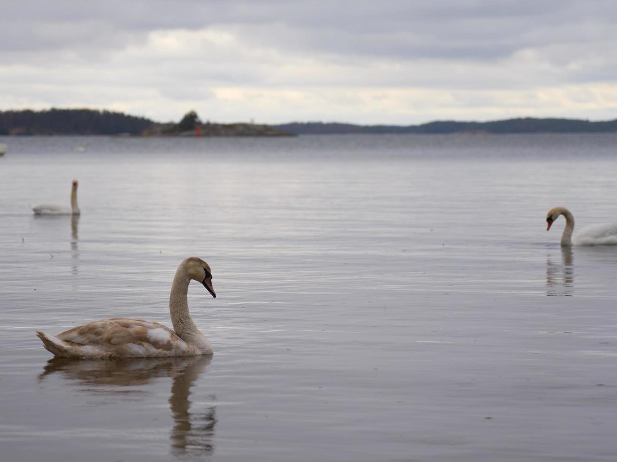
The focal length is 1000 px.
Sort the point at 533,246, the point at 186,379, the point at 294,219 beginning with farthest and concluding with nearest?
the point at 294,219
the point at 533,246
the point at 186,379

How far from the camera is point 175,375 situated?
10.1 m

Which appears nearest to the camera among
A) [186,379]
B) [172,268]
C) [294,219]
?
[186,379]

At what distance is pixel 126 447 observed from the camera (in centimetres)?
762

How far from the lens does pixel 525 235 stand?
24600mm

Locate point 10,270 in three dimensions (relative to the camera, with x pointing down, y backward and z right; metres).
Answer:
(0.70, -17.79, -5.33)

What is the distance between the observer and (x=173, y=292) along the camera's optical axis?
36.8 ft

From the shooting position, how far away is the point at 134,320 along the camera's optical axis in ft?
35.9

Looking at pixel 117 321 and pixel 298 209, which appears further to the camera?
pixel 298 209

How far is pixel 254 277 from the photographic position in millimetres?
16818

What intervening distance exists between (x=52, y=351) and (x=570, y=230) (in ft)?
48.4

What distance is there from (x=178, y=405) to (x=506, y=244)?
1459 cm

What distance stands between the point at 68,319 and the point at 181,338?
7.92 ft

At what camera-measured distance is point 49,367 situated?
10.3 m

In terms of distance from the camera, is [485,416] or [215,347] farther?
[215,347]

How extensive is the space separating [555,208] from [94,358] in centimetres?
1513

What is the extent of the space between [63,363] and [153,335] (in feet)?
3.23

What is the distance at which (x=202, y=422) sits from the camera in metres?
8.31

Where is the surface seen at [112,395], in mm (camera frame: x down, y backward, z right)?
(1525, -9220, -1815)

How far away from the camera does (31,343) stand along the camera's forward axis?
11430 mm

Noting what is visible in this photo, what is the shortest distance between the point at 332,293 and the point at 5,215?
18846mm

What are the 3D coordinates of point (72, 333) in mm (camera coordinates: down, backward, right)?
(1103, -10711, -2535)

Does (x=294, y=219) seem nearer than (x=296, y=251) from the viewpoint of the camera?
No
